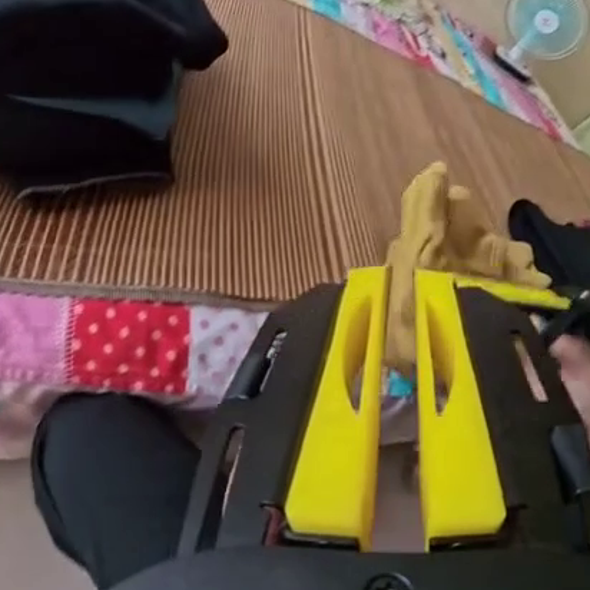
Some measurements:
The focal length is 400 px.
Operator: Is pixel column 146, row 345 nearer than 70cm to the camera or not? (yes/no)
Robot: Yes.
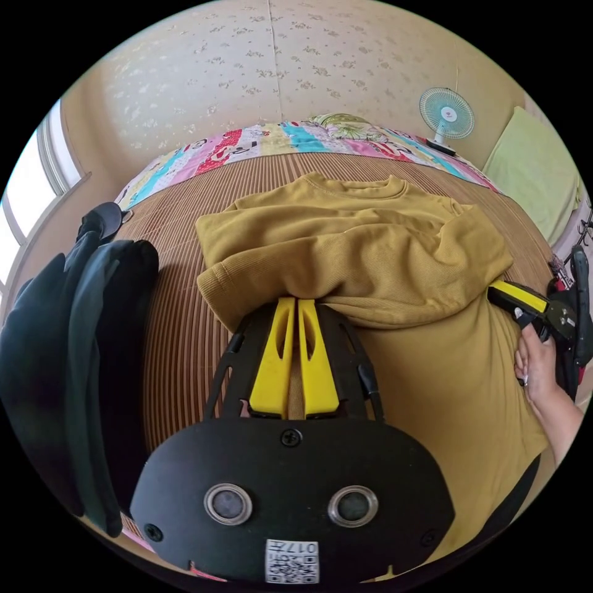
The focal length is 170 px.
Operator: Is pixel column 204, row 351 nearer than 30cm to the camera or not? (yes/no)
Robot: Yes.
